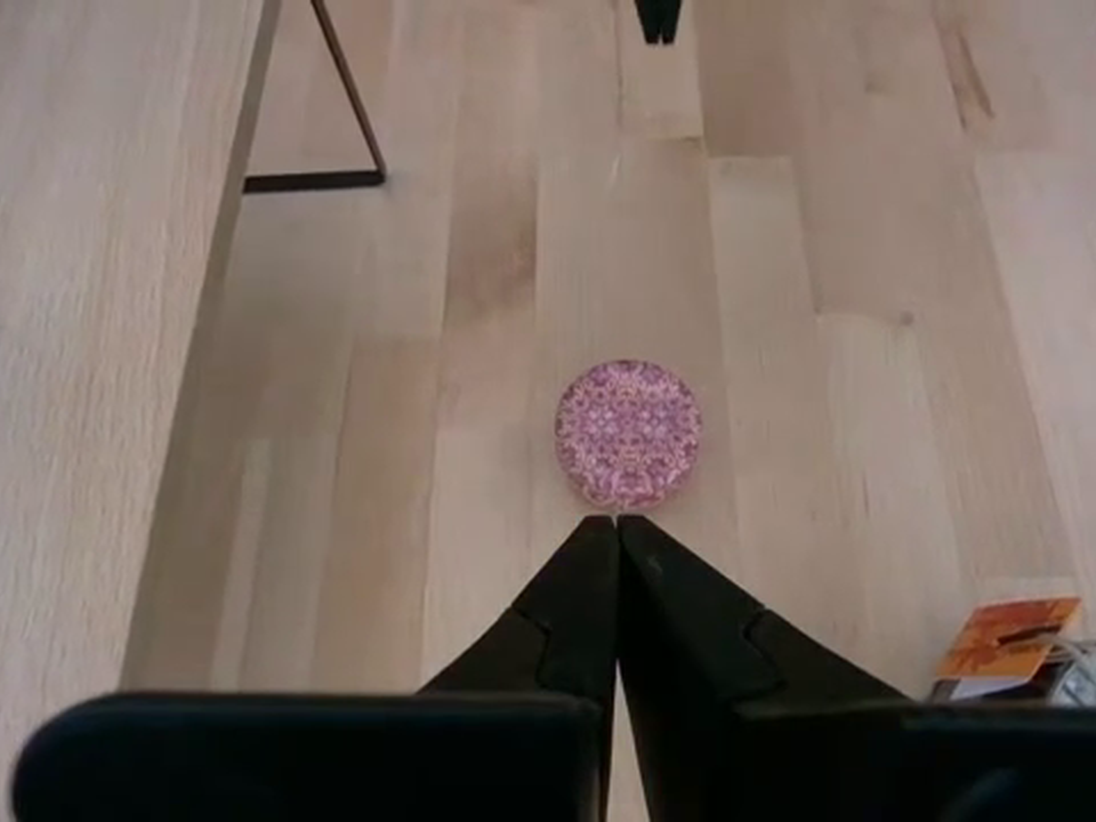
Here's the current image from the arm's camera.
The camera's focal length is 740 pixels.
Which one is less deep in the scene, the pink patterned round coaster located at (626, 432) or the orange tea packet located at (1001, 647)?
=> The orange tea packet.
